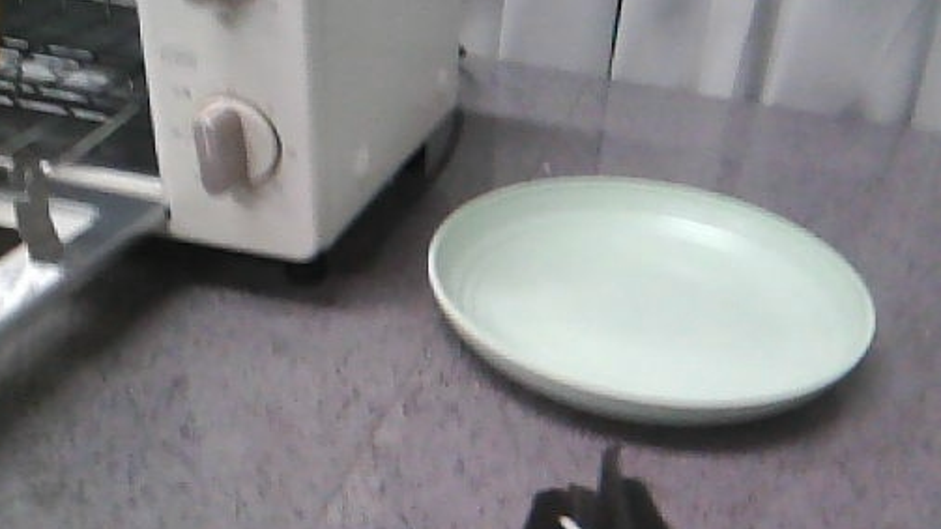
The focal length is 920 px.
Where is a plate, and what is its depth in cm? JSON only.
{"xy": [629, 298], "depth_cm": 42.8}
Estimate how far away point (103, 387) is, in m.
0.339
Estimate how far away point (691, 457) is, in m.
0.345
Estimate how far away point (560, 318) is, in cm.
40.6
